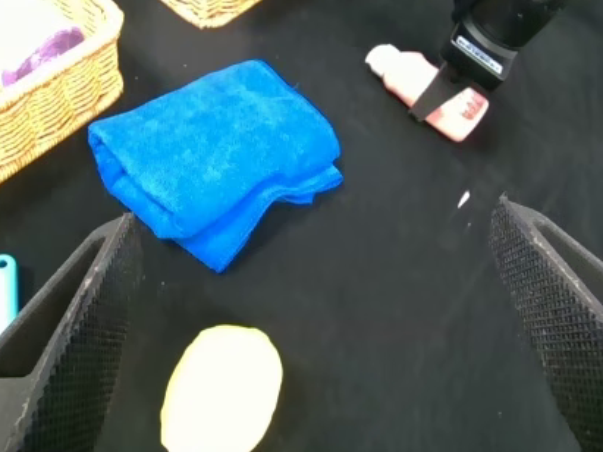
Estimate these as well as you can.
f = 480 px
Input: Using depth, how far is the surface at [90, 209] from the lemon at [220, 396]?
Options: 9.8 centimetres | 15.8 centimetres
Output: 15.8 centimetres
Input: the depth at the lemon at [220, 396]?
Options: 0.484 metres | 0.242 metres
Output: 0.242 metres
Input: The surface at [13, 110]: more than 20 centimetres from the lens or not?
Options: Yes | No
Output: Yes
